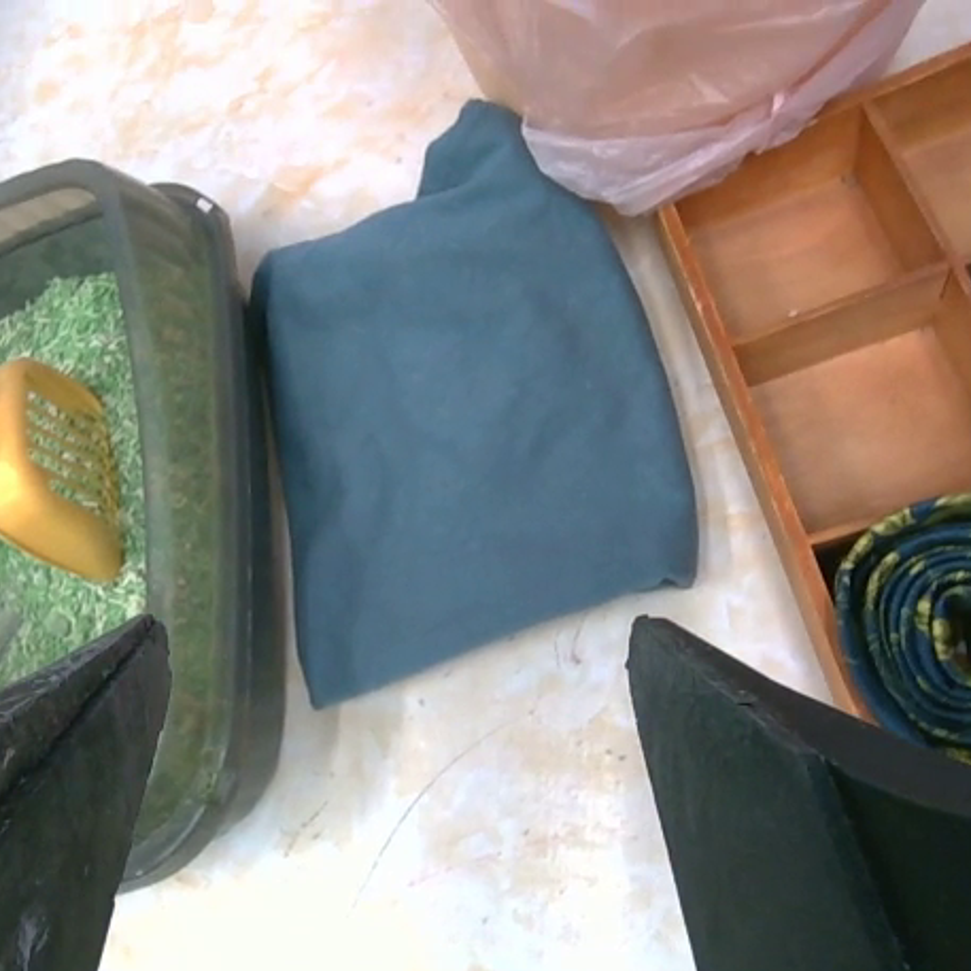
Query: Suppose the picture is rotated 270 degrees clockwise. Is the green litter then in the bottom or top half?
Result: bottom
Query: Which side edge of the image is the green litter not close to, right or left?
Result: right
